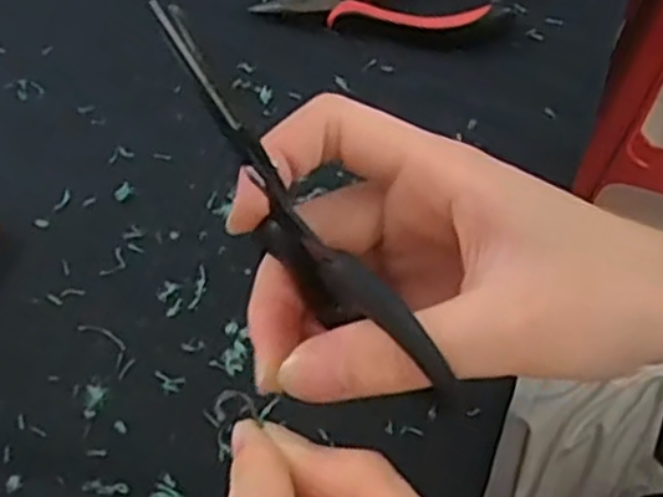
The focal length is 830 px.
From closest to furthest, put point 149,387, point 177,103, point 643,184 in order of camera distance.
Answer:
point 149,387
point 177,103
point 643,184

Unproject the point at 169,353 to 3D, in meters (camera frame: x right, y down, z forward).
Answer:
(-0.061, 0.040, 0.325)

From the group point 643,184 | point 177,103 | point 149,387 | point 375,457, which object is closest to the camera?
point 375,457

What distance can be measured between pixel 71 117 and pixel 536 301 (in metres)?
0.26

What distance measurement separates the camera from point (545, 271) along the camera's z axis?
0.20 metres

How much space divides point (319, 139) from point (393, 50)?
17.7cm

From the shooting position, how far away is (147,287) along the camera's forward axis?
0.34 m

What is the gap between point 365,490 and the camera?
18.8 centimetres

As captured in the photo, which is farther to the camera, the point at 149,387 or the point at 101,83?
the point at 101,83

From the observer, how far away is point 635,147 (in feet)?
3.25

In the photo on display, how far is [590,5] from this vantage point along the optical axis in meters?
0.38

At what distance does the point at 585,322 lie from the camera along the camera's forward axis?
0.634 feet

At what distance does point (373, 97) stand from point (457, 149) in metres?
0.17

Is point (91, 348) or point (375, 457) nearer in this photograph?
point (375, 457)

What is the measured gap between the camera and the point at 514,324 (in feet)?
0.62

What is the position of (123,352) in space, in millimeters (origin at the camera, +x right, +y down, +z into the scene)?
(-79, 39, 326)

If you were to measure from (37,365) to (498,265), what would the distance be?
0.667ft

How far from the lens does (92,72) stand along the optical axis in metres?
0.39

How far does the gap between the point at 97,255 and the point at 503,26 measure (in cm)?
20.3

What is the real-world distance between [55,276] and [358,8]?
17.6 centimetres

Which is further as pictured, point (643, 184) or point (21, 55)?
point (643, 184)

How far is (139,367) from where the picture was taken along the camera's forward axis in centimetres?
32.4

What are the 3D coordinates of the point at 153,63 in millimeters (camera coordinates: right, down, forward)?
(-82, -86, 384)
